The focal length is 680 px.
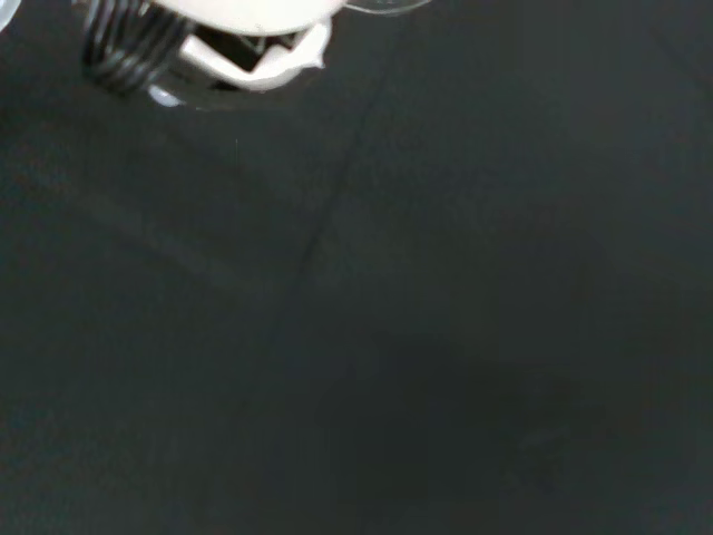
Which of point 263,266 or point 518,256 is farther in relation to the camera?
point 518,256

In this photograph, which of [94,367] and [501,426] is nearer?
[94,367]

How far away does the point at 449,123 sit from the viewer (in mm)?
470

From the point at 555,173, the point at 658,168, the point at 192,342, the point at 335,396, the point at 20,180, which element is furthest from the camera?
the point at 658,168

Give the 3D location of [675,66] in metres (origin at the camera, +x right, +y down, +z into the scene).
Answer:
(0.293, -0.188, 0.637)

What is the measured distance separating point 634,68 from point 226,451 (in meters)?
0.48

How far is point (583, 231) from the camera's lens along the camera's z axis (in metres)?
0.53

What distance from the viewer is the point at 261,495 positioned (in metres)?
0.36

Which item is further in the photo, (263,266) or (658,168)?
(658,168)

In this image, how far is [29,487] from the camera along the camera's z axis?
301 millimetres

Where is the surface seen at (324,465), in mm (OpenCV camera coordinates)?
(-20, 110, 382)

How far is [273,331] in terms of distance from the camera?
14.82 inches

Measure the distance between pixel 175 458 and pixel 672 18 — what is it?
23.28 inches

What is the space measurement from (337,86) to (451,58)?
0.339ft

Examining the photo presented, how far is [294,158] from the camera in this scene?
398 mm

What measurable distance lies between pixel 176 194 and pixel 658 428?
0.42 metres

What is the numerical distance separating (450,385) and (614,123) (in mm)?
283

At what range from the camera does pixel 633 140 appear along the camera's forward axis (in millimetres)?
585

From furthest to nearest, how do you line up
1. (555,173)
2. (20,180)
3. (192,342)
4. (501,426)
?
(555,173)
(501,426)
(192,342)
(20,180)

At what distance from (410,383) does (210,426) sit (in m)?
0.13

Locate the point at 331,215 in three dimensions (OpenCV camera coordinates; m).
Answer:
(-0.017, -0.032, 0.407)

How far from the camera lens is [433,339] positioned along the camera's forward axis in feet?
1.44

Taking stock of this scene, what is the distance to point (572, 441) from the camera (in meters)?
0.49
